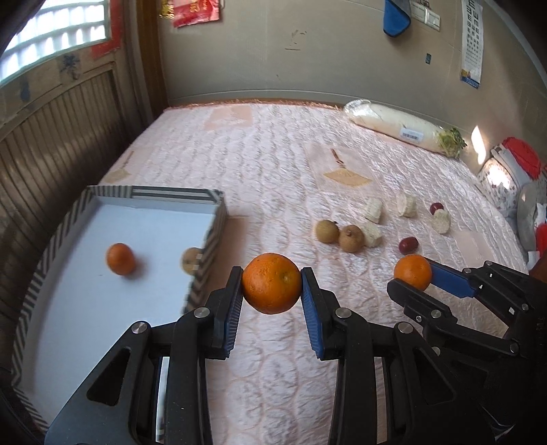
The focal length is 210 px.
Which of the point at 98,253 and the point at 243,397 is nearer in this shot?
the point at 243,397

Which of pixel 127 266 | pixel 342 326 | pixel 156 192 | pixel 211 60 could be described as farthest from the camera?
pixel 211 60

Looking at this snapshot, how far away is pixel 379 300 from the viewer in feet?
0.575

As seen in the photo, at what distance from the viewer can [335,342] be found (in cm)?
6.8

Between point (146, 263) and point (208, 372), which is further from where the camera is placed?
point (146, 263)

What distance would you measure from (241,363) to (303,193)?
20.6cm

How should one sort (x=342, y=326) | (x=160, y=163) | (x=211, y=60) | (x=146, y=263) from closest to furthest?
(x=342, y=326) < (x=146, y=263) < (x=160, y=163) < (x=211, y=60)

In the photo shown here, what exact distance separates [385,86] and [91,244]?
3.176 feet

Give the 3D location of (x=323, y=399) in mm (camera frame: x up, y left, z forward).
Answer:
(-138, -41, 119)

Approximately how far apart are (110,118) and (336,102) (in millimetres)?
764

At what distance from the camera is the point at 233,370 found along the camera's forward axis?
134mm

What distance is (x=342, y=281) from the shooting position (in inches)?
7.43

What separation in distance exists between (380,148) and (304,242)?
29.9 centimetres

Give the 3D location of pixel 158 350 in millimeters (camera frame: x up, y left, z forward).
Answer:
(-50, 45, 64)

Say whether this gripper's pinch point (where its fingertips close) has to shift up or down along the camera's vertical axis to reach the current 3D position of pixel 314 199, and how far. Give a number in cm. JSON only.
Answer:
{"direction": "up", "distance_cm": 6.6}

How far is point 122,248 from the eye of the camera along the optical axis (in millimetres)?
169

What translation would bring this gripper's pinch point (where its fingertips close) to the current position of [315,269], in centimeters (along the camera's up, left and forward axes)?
(-0.9, -4.4, 6.7)

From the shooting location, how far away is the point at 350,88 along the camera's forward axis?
0.629 m

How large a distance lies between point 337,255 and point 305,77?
68.2 cm

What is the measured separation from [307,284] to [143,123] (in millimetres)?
745

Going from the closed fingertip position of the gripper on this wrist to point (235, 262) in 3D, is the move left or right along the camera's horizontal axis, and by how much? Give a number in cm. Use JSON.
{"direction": "left", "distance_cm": 3.4}

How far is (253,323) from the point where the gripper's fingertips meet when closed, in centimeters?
5.9

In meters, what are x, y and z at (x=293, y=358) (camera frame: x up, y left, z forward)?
(-0.107, -0.018, 0.142)

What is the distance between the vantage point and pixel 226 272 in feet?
0.629

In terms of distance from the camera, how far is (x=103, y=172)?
16.30 inches

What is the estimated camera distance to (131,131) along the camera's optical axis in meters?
0.509

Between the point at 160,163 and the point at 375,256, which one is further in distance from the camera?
the point at 160,163
